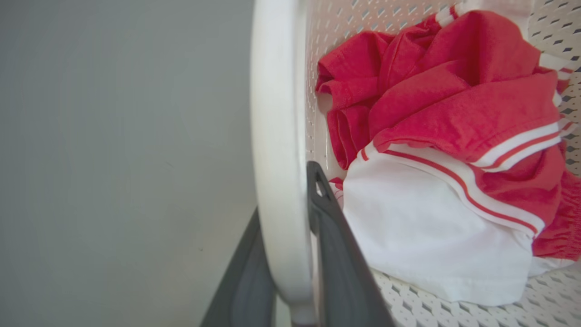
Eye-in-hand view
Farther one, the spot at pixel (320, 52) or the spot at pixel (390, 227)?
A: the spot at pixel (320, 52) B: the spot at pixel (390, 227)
A
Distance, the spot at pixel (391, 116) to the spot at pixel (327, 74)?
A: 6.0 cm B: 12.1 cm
A
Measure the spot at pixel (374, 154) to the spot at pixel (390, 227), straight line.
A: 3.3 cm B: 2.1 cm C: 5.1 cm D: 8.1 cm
C
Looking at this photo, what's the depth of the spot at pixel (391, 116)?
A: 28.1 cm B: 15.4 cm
B
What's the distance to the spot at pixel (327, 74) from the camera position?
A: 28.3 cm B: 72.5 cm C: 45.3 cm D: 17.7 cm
D
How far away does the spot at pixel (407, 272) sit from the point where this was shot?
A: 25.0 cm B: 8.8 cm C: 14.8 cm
C
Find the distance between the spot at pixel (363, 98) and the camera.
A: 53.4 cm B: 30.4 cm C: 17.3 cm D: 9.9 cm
C
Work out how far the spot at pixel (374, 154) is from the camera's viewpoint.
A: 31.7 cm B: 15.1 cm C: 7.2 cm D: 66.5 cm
B
